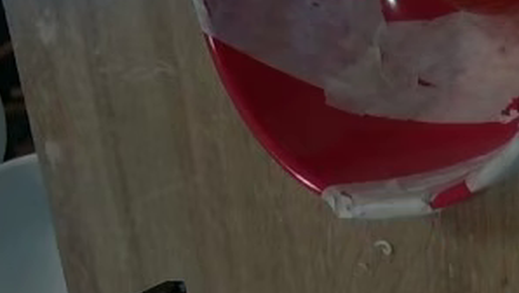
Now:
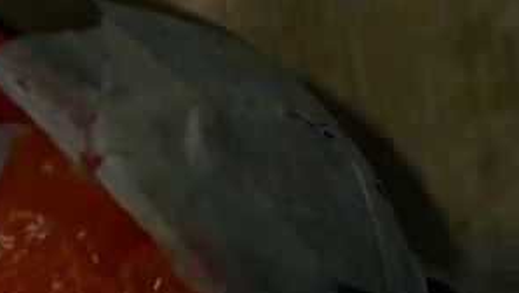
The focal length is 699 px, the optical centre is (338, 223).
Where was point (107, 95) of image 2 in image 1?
out of view
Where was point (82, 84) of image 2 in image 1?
out of view
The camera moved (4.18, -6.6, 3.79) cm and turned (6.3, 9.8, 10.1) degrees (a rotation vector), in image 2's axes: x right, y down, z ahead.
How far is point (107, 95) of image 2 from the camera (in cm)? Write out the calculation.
Match in image 1: out of view, so can't triangulate
Depth ≈ 6.4 cm
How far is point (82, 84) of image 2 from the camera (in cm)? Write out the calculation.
Match in image 1: out of view, so can't triangulate
Depth ≈ 6.4 cm
